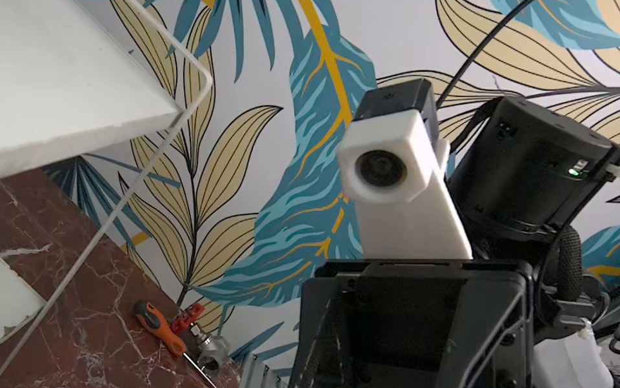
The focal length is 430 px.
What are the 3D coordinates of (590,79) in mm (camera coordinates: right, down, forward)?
(329, -123, 676)

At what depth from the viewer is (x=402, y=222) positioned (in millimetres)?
228

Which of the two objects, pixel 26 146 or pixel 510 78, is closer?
pixel 26 146

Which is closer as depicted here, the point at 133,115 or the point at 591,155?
the point at 133,115

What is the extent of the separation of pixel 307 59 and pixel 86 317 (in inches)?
18.12

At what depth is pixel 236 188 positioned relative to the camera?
0.71m

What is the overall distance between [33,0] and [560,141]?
0.27 metres

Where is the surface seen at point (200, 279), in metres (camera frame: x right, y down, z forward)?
(-0.197, 0.143, 0.751)

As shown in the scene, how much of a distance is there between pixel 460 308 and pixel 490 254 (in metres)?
0.10

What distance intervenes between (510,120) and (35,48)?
0.24 metres

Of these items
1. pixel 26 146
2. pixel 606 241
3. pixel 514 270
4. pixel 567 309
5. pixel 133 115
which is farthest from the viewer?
pixel 606 241

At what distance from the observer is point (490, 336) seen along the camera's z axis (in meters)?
0.19

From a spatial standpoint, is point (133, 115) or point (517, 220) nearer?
point (133, 115)

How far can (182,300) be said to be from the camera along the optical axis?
0.76 metres

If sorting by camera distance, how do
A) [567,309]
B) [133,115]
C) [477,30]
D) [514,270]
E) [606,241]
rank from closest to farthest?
1. [133,115]
2. [514,270]
3. [567,309]
4. [477,30]
5. [606,241]

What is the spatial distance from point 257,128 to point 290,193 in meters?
0.11

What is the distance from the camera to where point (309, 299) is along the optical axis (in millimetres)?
229

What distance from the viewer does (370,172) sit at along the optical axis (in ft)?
0.69

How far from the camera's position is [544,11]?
659 mm

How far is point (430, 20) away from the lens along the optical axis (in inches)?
26.03

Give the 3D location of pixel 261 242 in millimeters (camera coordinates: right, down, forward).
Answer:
(-85, 77, 732)

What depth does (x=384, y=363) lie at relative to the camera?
0.24 m

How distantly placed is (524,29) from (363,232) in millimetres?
519
